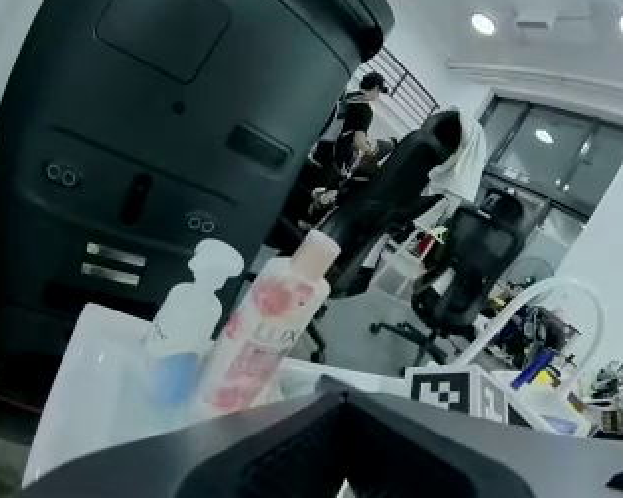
i need the depth for the spot at (260, 62)
Answer:
1.3ft.
Compared to the pink flowered label at (260, 334), how much farther from the lens is the big black bin at (179, 96)?
Answer:
0.5ft.
Depth estimate for the spot at (131, 385), please.
Answer:
0.8ft.
Which object, the spot at (417, 328) or the spot at (612, 141), has more distance to the camera?
Answer:
The spot at (612, 141).
Find the distance between the spot at (518, 131) and the camera.
Answer:
16.0ft.
Ranking the spot at (483, 48) and the spot at (491, 254) by distance from the camera, which comes out farther?
Answer:
The spot at (483, 48).
Length of the straight line joining the spot at (260, 62) and the big black bin at (179, 96)?
Answer:
0.4ft.
